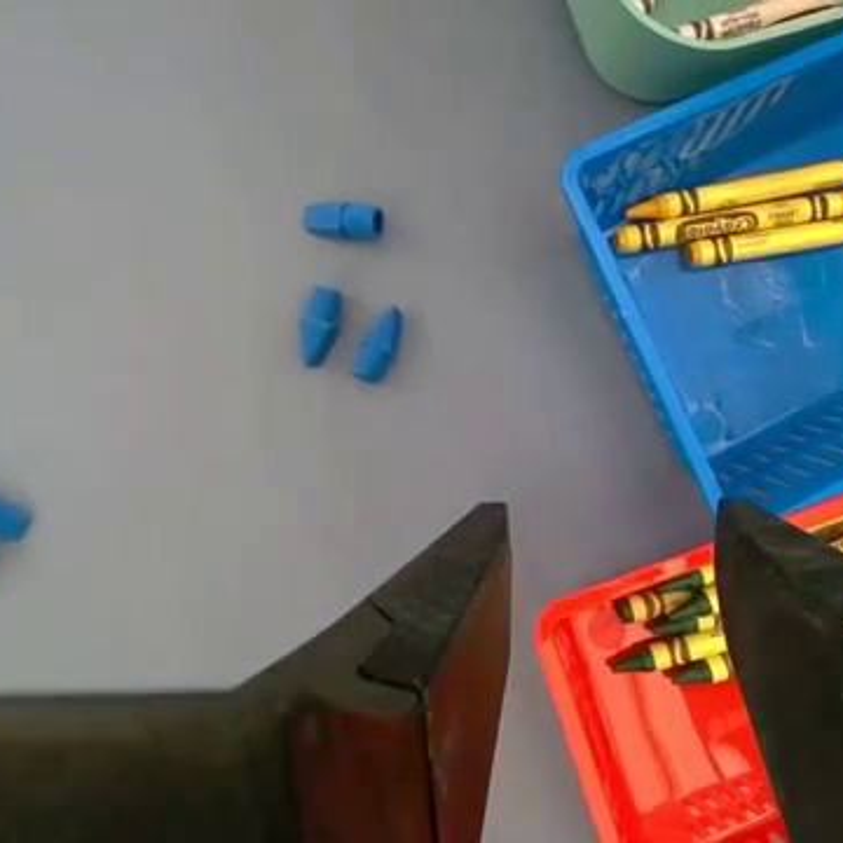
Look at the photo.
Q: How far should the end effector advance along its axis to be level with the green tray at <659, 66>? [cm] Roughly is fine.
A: 14 cm
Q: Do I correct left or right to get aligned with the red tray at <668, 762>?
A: right
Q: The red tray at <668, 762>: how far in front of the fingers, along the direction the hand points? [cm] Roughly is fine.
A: 10 cm
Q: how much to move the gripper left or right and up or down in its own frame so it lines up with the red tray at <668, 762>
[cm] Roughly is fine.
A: 3 cm right / 14 cm down
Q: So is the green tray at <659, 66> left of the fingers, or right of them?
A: right
